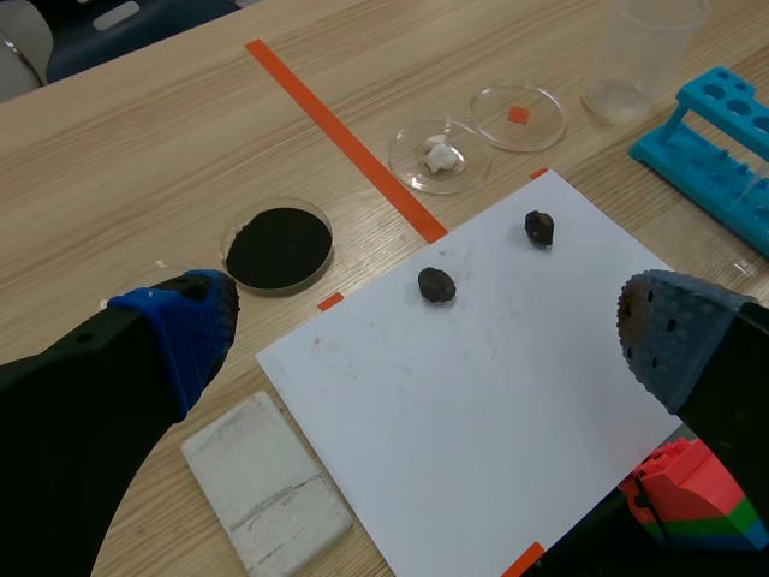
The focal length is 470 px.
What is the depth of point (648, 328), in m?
0.099
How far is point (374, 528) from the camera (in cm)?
27.6
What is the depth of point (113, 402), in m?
0.075
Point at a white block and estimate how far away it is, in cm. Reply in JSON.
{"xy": [267, 498], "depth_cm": 27.5}
